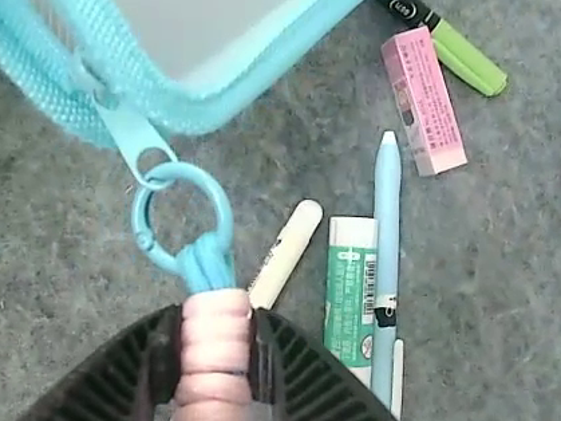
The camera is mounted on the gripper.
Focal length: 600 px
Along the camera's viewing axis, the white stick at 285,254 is 25 centimetres out.
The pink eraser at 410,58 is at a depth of 26 centimetres.
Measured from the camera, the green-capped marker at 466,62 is 27 centimetres away.
